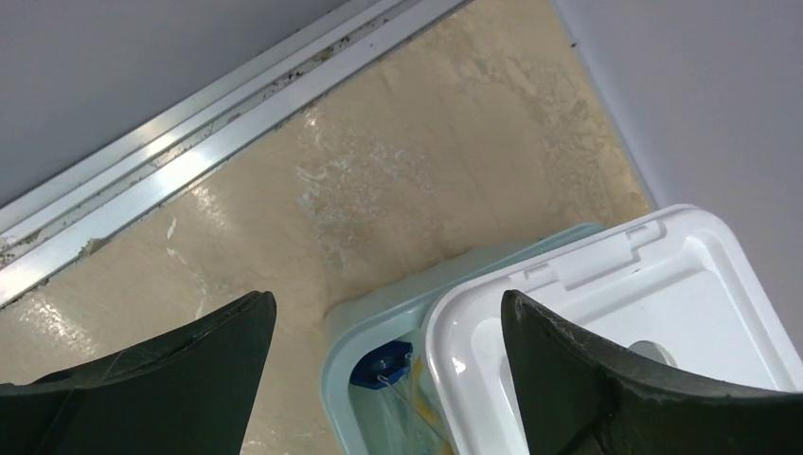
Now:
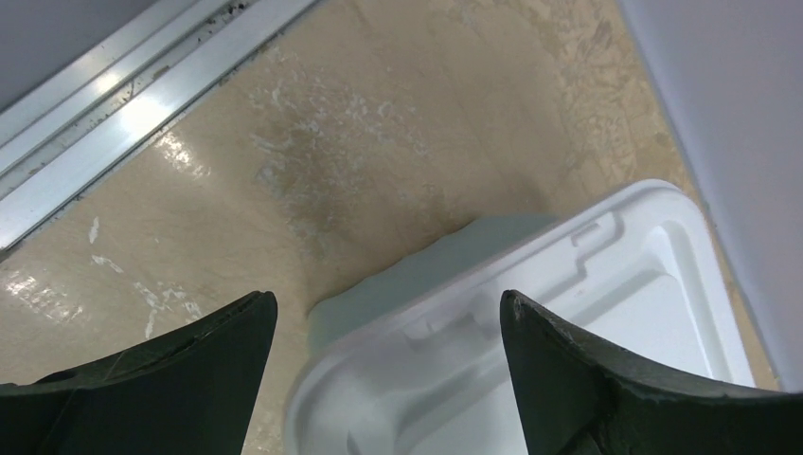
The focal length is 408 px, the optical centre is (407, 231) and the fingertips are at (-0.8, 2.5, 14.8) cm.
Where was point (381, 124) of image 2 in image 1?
[396, 166]
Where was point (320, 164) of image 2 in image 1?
[346, 194]
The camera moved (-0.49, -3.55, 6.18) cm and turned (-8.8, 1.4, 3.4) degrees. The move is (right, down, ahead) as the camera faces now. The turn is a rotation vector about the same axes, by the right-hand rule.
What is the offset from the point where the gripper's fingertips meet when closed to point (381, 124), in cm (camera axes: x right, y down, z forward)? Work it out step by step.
In image 1: (396, 166)
Lens distortion: small
Corrected for the turn = (396, 166) rotated by (8.8, -1.4, -3.4) degrees = (380, 101)
Shift in y = 101 - 124 = -23 px
Pixels from centre = 101 - 231 = -130 px
Depth = (focal length * move down - pixels from centre * move ahead) / shift = (408 * (-3.55) - (-130) * 6.18) / (-23) = (-1448.4 - (-803.4)) / (-23) = -645 / (-23) = 28.0 cm
Right of the camera = (x - centre x) * depth / focal length = (381 - 407) * 28.0 / 408 = -1.8 cm
Down from the camera = (y - centre y) * depth / focal length = (124 - 231) * 28.0 / 408 = -7.3 cm
Offset = (right, down, depth) - fingertips = (-1.8, -7.3, 28.0) - (-0.8, 2.5, 14.8) = (-1.0, -9.8, 13.2) cm
Between the fingers? no
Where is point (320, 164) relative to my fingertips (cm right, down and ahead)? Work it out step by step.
In image 1: (346, 194)
Lens distortion: small
Corrected for the turn = (346, 194) rotated by (8.8, -1.4, -3.4) degrees = (330, 133)
Shift in y = 133 - 164 = -31 px
Pixels from centre = 133 - 231 = -98 px
Depth = (focal length * move down - pixels from centre * move ahead) / shift = (408 * (-3.55) - (-98) * 6.18) / (-31) = (-1448.4 - (-605.64)) / (-31) = -842.76 / (-31) = 27.2 cm
Right of the camera = (x - centre x) * depth / focal length = (320 - 407) * 27.2 / 408 = -5.8 cm
Down from the camera = (y - centre y) * depth / focal length = (164 - 231) * 27.2 / 408 = -4.5 cm
Offset = (right, down, depth) - fingertips = (-5.8, -4.5, 27.2) - (-0.8, 2.5, 14.8) = (-5.0, -7.0, 12.4) cm
Between the fingers? no
